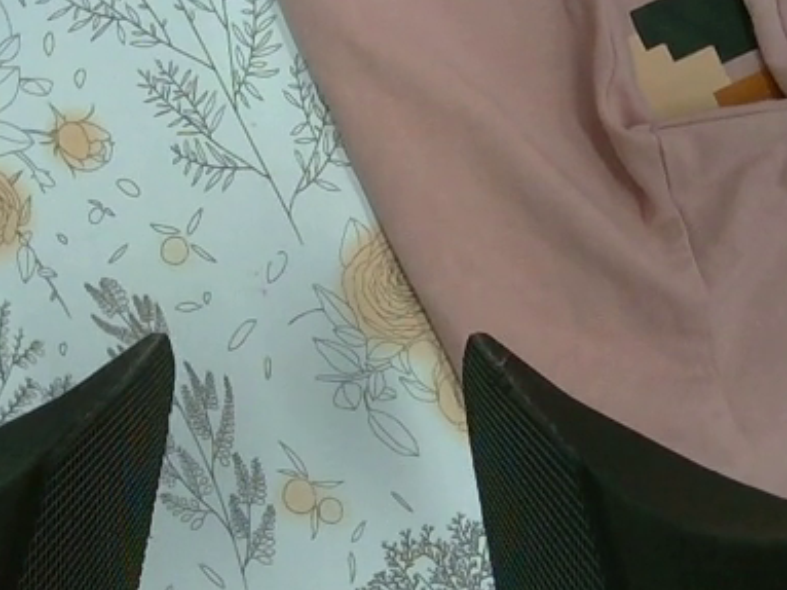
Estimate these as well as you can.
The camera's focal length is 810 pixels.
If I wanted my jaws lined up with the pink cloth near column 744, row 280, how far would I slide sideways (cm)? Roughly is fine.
right: 13

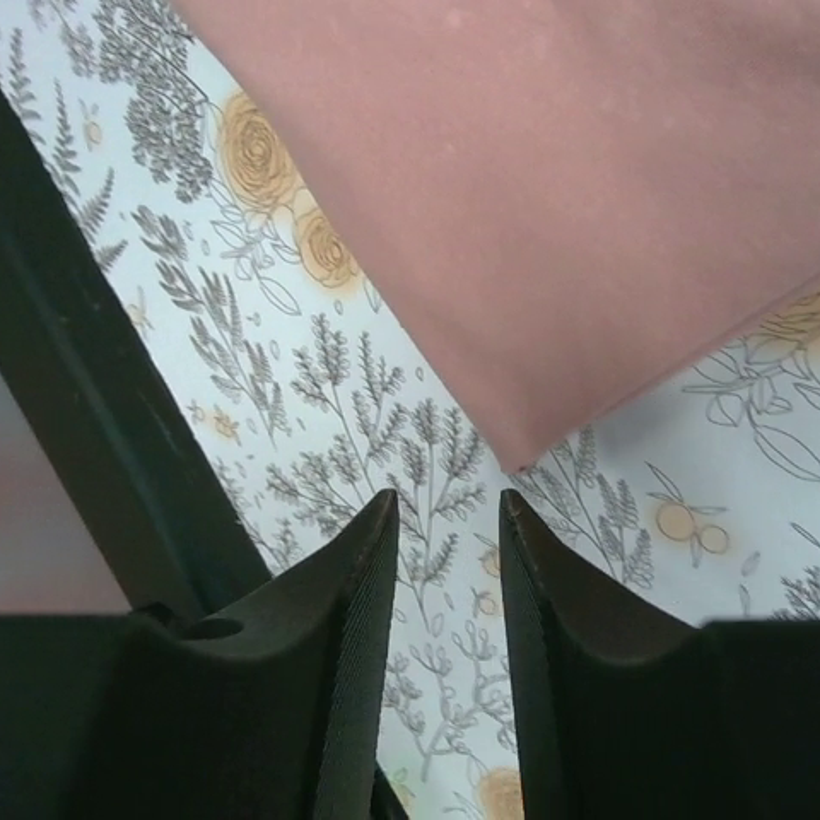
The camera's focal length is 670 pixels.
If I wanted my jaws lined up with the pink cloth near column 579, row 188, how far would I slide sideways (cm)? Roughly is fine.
right: 3

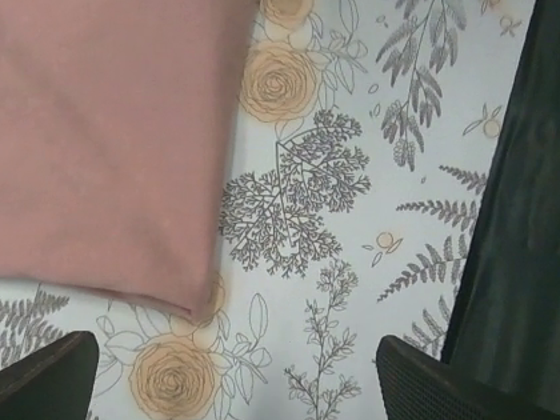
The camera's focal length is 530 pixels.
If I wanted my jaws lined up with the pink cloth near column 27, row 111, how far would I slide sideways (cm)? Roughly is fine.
left: 10

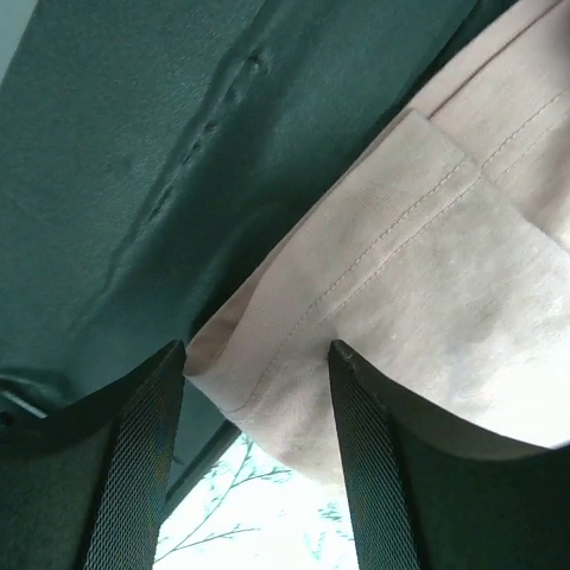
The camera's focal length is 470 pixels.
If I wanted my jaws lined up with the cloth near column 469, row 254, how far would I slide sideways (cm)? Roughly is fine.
right: 6

